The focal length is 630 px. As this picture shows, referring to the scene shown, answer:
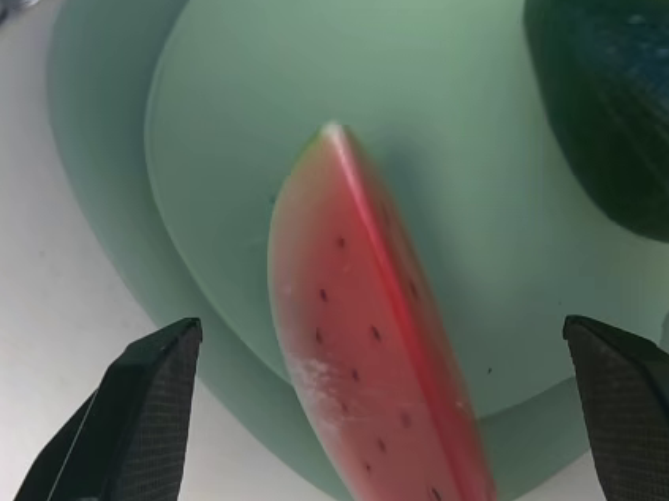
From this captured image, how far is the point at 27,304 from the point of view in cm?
18.2

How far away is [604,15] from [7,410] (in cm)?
20.2

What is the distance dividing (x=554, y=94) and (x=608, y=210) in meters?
0.039

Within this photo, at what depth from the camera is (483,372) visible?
0.202 metres

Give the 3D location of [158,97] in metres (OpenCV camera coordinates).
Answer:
(-0.050, -0.044, 0.182)

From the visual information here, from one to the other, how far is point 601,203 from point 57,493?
170 mm

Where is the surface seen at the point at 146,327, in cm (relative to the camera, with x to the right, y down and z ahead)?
(-5.7, 2.4, 18.8)

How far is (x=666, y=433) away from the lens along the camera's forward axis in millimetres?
85

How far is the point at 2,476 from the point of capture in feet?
0.606

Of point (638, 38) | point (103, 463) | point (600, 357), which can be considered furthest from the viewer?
point (638, 38)

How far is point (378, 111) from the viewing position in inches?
7.61

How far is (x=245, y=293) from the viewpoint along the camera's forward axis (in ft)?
0.627

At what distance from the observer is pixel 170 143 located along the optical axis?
0.184 meters

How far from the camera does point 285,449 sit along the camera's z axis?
0.642ft

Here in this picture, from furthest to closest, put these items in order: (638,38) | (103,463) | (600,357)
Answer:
1. (638,38)
2. (600,357)
3. (103,463)

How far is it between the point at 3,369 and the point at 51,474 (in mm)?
121

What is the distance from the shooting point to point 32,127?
0.179 metres

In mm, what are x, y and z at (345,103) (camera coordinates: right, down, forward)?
(3, -44, 192)

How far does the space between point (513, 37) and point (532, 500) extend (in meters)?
0.151

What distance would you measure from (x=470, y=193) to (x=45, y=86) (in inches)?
5.08

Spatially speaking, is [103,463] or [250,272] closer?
[103,463]

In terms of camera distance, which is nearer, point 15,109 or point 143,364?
point 143,364
